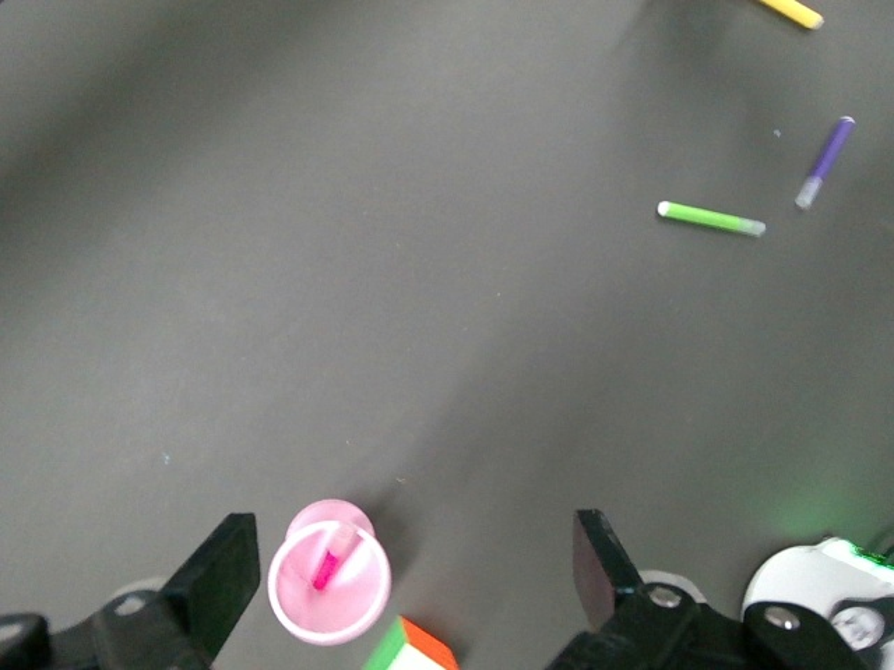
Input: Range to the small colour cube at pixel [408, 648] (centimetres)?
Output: 45.3 centimetres
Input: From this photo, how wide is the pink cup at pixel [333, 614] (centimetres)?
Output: 9.1 centimetres
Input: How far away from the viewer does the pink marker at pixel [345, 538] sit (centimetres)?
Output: 43.7 centimetres
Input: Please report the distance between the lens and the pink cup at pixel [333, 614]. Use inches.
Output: 16.9 inches
